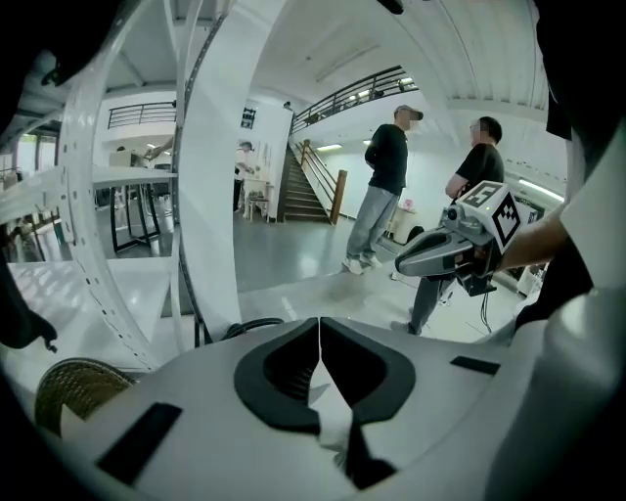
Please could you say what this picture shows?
It shows a gripper's view of a large white room with shelving, a pillar, people standing about and another hand-held gripper device on the right.
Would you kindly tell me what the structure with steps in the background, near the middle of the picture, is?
A staircase with a handrail
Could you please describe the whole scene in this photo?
This is a wide, fisheye view of a bright indoor space with white walls, metal shelving on the left and a staircase in the background. Two people in dark tops stand to the right of centre, near a gripper device carrying black-and-white square markers. The dark-tipped jaws of the camera's own gripper fill the bottom of the view.
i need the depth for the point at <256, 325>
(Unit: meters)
The point at <256, 325> lies at roughly 0.68 m from the camera.
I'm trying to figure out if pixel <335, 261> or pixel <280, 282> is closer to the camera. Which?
When pixel <335, 261> and pixel <280, 282> are compared by distance to the camera, the closer is pixel <280, 282>.
